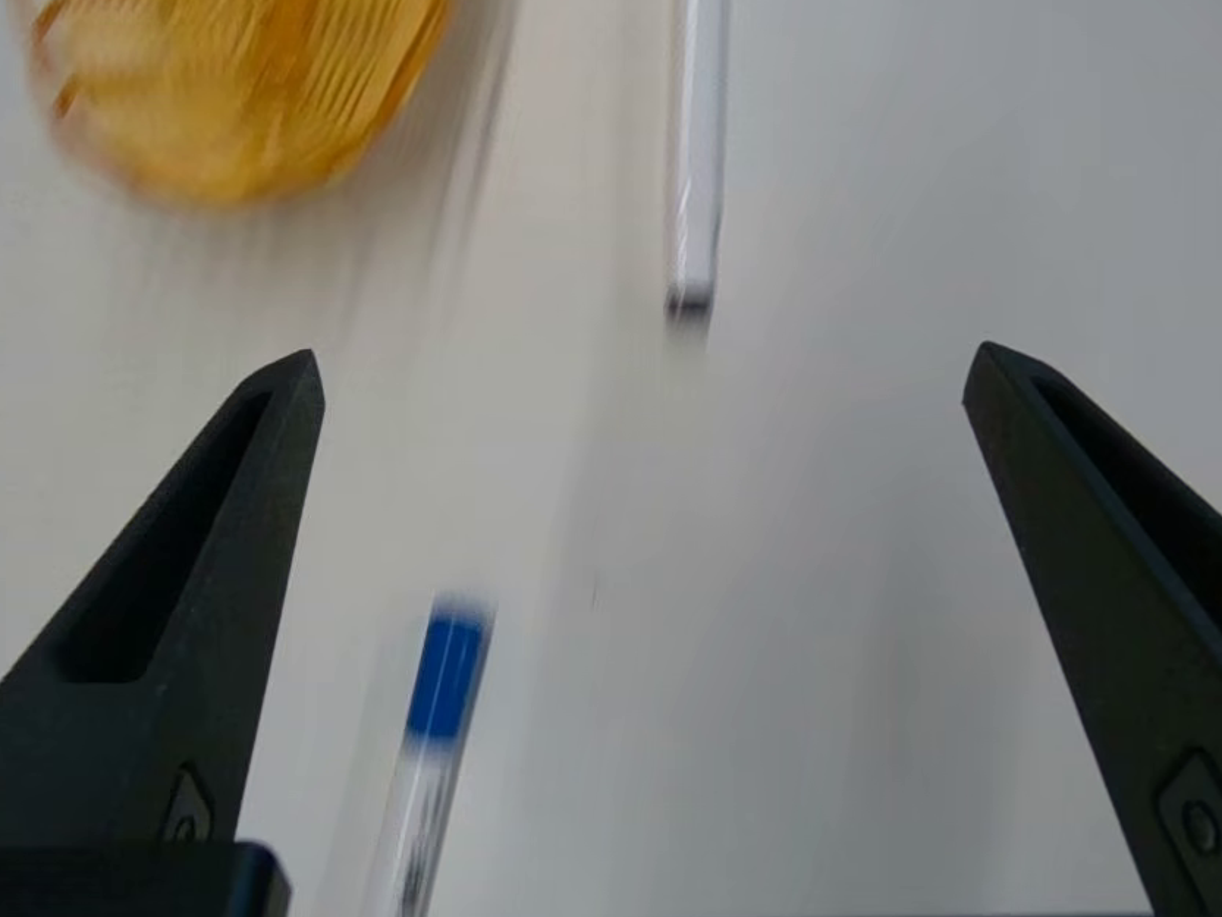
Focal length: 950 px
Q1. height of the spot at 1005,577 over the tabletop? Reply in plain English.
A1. It's 0 mm up.

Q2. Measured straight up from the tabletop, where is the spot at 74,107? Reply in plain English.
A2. Its height is 48 mm.

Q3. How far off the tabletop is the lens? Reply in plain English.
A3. It's 274 mm up.

